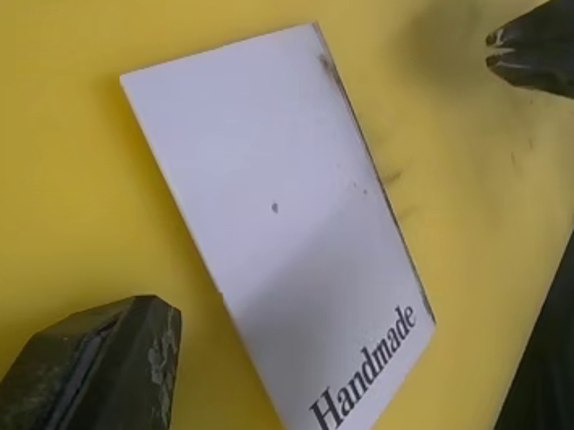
Query: Along the viewing direction, how far away is the spot at pixel (384, 159)?
1) 0.178 m 2) 0.309 m
Result: 1) 0.178 m
Query: What's the distance from my viewpoint to the spot at pixel (113, 356)?
1) 0.158 m 2) 0.074 m 3) 0.034 m 4) 0.016 m
Result: 2) 0.074 m
Query: How much larger is the depth of the spot at pixel (558, 54) than that of the spot at pixel (110, 112)?
1) 0.016 m 2) 0.032 m 3) 0.065 m 4) 0.129 m
Result: 3) 0.065 m
